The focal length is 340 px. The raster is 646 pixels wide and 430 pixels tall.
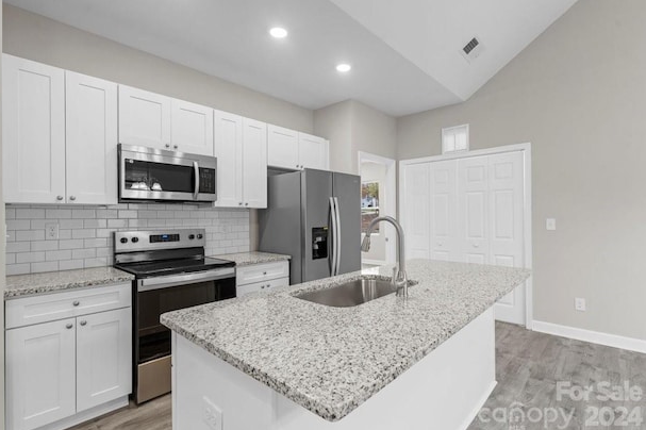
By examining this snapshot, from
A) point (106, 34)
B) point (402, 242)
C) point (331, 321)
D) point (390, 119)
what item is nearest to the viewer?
point (331, 321)

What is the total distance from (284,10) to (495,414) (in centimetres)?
307

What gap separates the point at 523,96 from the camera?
383 cm

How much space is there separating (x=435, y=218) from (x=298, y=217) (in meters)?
2.18

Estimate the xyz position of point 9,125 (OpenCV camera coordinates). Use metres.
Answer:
(-1.86, -0.53, 2.02)

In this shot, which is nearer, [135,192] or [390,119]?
[135,192]

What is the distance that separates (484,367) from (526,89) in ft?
10.3

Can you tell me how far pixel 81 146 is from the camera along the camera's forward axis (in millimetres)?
2310

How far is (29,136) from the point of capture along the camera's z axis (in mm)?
2101

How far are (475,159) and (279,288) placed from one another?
3414mm

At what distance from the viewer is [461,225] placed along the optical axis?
4285 millimetres

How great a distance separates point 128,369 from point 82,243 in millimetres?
998

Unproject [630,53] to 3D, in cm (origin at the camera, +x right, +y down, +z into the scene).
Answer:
(297, -155, 325)

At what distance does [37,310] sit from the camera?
1914mm

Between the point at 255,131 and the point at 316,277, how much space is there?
5.10 ft

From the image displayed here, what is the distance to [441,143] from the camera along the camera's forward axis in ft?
14.6

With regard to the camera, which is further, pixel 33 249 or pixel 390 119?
pixel 390 119

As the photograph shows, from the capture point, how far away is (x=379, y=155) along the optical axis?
451 cm

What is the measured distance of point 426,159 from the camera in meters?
4.56

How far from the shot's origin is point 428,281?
185 centimetres

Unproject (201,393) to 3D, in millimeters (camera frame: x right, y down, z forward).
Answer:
(-402, 592, 1123)

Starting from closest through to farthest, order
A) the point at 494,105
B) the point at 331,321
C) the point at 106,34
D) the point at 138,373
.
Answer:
the point at 331,321 → the point at 138,373 → the point at 106,34 → the point at 494,105
